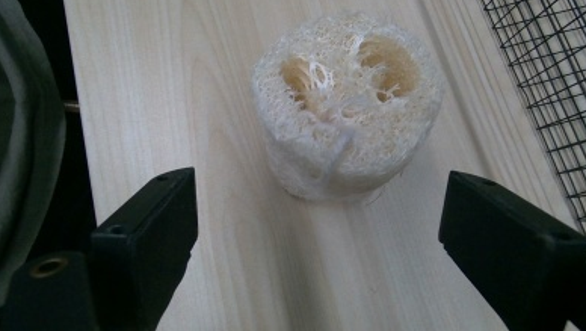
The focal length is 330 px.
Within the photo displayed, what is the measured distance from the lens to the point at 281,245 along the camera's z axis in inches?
6.71

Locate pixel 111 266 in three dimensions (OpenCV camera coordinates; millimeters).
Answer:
(-35, 20, 62)

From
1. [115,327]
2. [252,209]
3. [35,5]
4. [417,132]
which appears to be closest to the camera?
[115,327]

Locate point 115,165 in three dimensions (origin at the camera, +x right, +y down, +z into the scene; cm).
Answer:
(-9.6, 0.0, 17.4)

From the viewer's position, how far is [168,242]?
0.08 metres

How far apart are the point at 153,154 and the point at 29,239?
5.46 inches

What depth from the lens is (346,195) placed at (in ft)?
0.38

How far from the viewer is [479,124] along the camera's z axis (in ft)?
0.62

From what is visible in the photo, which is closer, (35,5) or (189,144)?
(189,144)

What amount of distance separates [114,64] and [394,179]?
0.564ft

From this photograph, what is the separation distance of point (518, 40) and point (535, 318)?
0.19m

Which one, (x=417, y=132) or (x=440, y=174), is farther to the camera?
(x=440, y=174)

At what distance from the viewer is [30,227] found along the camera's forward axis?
232mm

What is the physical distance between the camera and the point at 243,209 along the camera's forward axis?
0.568 feet

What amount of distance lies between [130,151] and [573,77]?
0.26m

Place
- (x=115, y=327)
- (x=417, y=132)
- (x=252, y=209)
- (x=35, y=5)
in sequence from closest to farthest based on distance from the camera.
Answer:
(x=115, y=327) < (x=417, y=132) < (x=252, y=209) < (x=35, y=5)

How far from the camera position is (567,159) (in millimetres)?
186

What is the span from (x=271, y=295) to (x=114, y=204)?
0.309 feet

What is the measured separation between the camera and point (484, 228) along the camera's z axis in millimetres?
80

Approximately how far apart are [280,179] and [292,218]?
0.02 m

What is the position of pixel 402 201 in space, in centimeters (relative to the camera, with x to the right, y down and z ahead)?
(5.9, 1.9, 17.7)

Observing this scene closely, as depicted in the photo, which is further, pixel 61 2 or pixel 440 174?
pixel 61 2

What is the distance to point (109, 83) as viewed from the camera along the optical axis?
18.3cm
